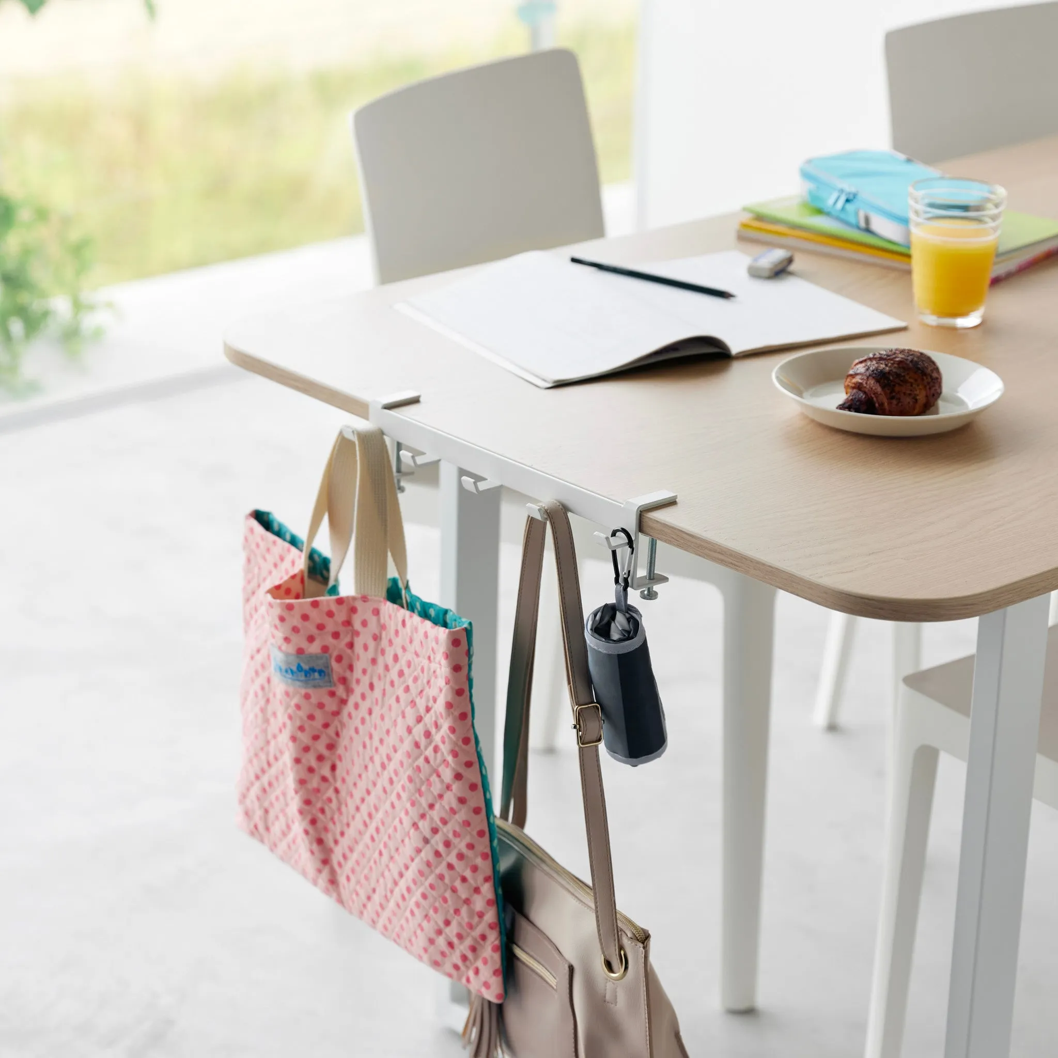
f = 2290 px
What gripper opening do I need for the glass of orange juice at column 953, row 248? Approximately 0.06 m.
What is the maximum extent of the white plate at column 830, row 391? I make the white plate at column 830, row 391 about 0.15 m.
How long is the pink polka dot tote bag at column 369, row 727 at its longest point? around 0.39 m
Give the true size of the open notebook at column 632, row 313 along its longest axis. 0.38 m or so.
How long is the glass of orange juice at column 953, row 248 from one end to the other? It's about 0.11 m long.
